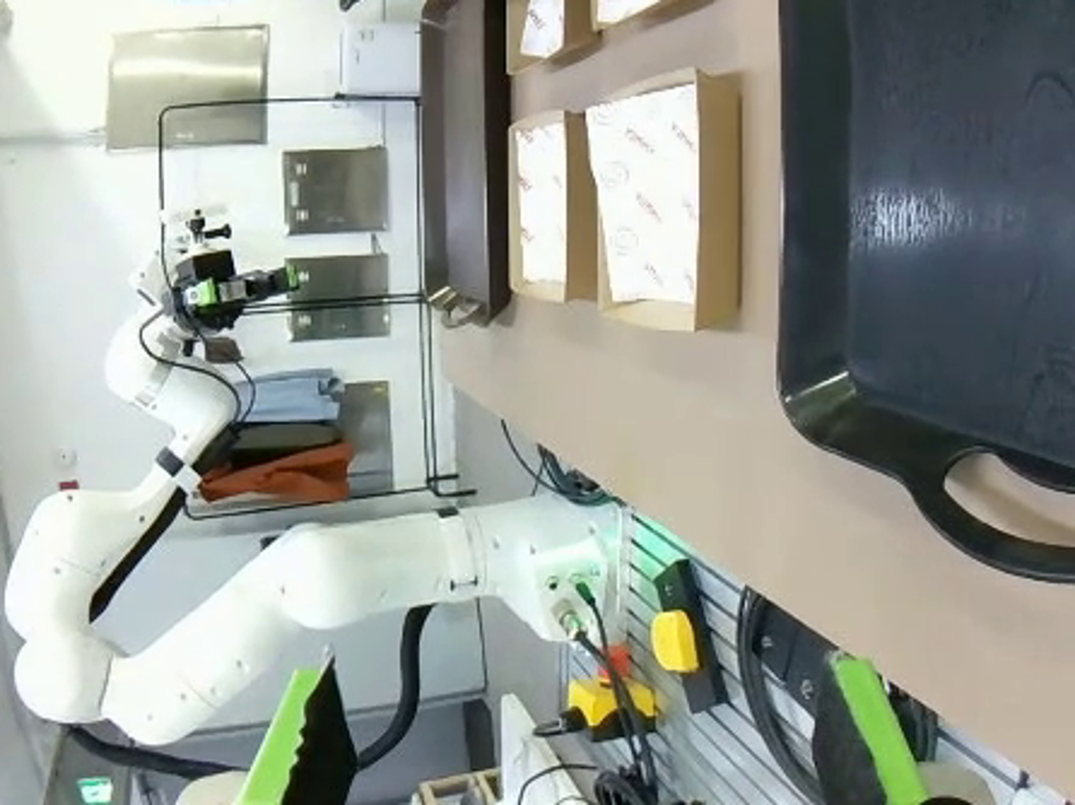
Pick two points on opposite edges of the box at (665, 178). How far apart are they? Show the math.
Real size ≈ 14.8 cm
Edge pixels: (661, 79), (672, 329)
Size in the image = √((672 - 661)² + (329 - 79)²) = 250 px
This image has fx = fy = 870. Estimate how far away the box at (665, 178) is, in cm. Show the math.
Depth = focal length · real size / size in the image = 870 · 14.8 / 250 = 51.5 cm
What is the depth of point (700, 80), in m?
0.435
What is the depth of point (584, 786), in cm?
107.9
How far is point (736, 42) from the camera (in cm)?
43.5
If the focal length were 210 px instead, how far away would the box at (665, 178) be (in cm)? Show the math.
Depth = focal length · real size / size in the image = 210 · 14.8 / 250 = 12.4 cm
